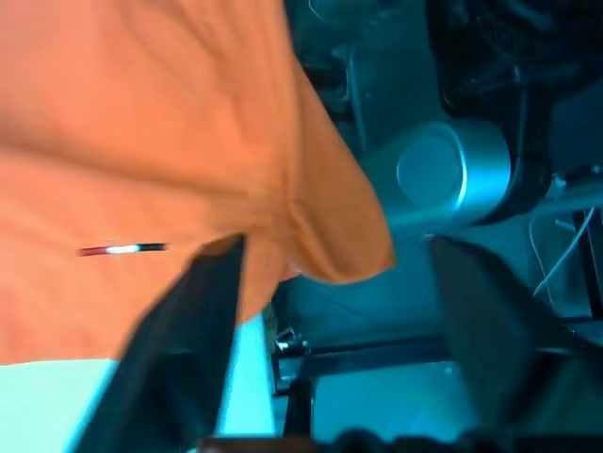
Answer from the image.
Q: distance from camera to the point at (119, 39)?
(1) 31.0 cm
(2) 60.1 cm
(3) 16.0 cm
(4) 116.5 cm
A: (3)
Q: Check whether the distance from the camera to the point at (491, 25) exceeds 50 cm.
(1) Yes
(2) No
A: (2)
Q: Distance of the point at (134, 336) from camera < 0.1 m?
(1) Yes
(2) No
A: (1)
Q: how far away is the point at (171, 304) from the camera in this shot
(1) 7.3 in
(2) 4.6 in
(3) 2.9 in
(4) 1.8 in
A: (3)
